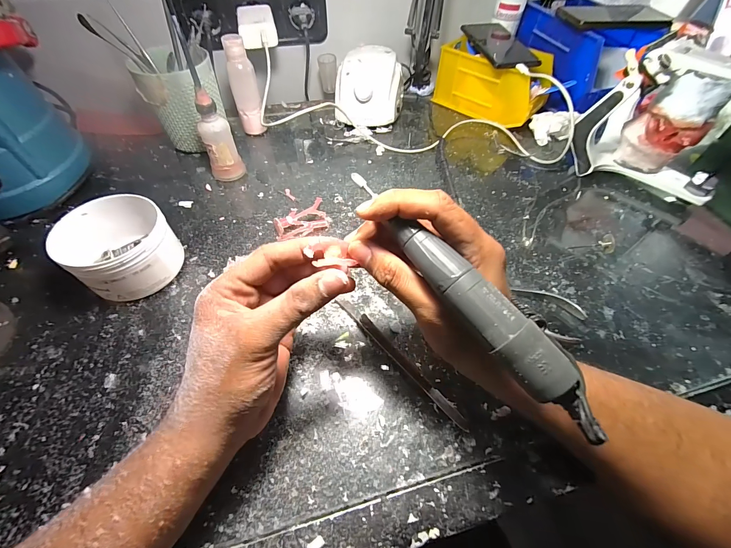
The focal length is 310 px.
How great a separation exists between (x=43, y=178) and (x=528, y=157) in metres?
0.64

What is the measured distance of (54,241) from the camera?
286 mm

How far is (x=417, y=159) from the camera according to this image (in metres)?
0.47

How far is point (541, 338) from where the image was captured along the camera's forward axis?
0.516ft

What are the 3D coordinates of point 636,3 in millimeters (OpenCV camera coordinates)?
(475, -474, 550)

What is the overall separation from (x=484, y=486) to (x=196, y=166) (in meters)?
0.50

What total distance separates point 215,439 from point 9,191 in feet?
1.33

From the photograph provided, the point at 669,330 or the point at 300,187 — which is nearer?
the point at 669,330

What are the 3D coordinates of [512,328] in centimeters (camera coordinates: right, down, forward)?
(7.5, 2.8, 15.9)

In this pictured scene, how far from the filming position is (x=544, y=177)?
45.8 centimetres

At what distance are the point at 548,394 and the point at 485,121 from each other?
0.51 meters

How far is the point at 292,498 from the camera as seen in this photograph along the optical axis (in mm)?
223

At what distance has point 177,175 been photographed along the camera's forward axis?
437 millimetres

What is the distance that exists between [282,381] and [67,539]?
12.5cm

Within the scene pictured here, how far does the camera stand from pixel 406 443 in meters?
0.25

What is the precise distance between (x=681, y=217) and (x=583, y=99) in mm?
234

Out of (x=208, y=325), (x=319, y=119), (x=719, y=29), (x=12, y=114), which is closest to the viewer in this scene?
(x=208, y=325)

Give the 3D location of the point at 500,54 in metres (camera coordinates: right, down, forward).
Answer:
(0.260, -0.422, 0.604)

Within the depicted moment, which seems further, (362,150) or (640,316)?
(362,150)

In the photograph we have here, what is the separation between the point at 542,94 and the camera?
50.4cm

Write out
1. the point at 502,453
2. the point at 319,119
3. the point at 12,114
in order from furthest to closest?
1. the point at 319,119
2. the point at 12,114
3. the point at 502,453

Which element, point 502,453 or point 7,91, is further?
point 7,91

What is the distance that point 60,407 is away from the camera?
0.26 m
